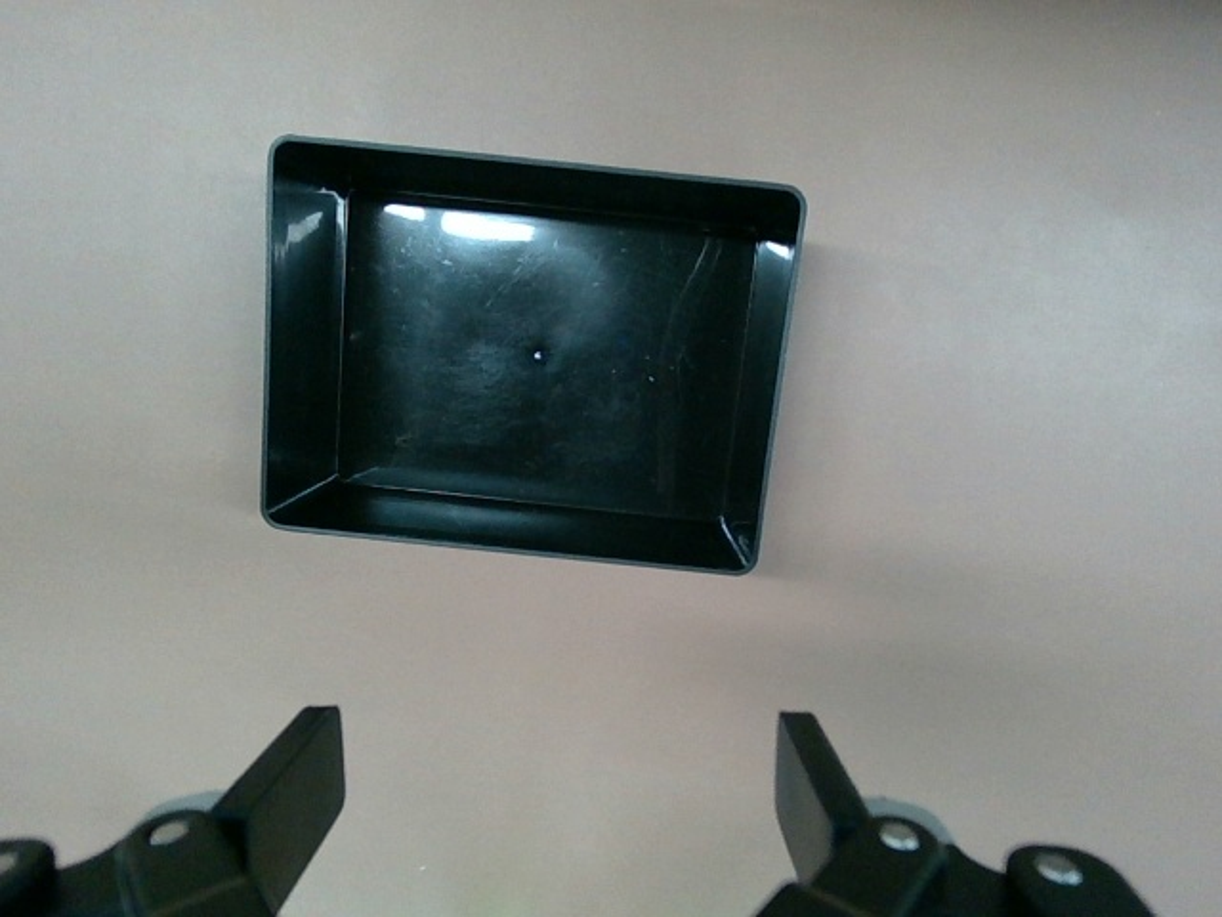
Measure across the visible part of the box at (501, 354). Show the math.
Actual size ~ 33.3 cm
Edges: (265, 331), (780, 382)
Size in pixels = sqrt((780 - 265)**2 + (382 - 331)**2) = 518 px
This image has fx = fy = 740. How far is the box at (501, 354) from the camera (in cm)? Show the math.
Depth = focal length * actual size / size in pixels = 740 * 33.3 / 518 = 47.6 cm
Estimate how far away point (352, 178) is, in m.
0.51
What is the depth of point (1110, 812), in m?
0.60
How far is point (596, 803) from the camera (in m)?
0.60
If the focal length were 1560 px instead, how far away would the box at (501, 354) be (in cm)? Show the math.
Depth = focal length * actual size / size in pixels = 1560 * 33.3 / 518 = 100.3 cm
